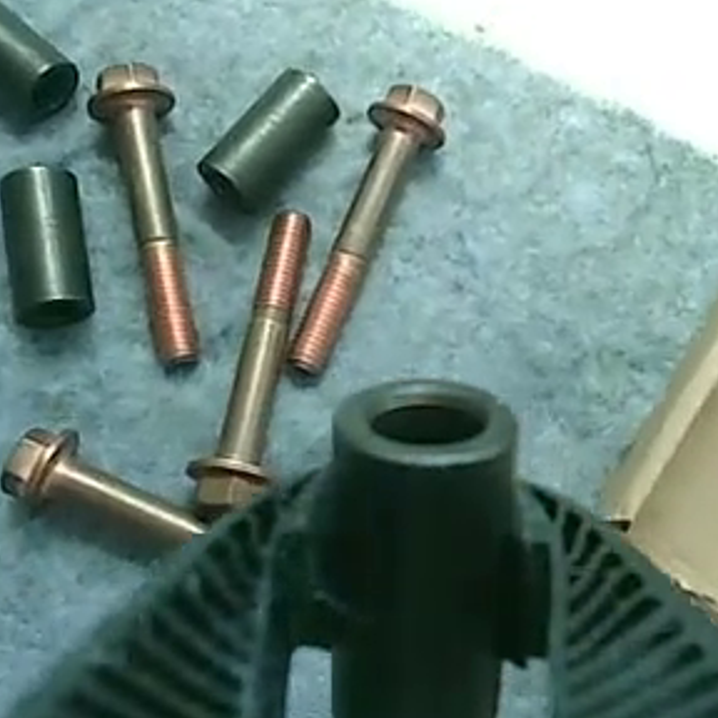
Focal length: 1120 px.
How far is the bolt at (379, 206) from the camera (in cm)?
27.5
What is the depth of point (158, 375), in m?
0.26
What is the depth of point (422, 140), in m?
0.28
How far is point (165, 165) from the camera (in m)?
0.28
